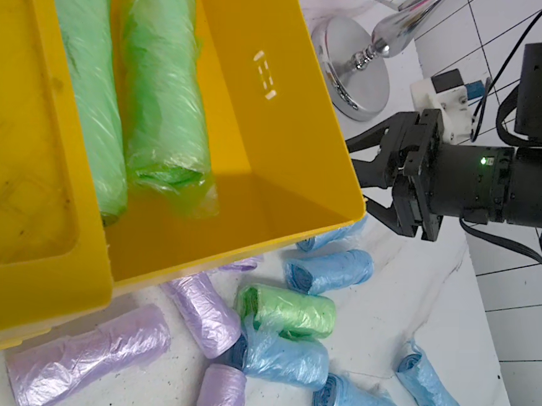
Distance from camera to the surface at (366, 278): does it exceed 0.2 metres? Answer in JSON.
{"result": true}

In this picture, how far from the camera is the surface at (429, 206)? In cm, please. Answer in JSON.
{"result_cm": 35.8}

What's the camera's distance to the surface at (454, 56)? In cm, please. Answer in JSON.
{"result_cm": 81.0}

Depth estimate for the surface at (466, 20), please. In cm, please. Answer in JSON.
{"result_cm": 79.7}

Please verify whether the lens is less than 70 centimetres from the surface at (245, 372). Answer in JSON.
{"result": true}

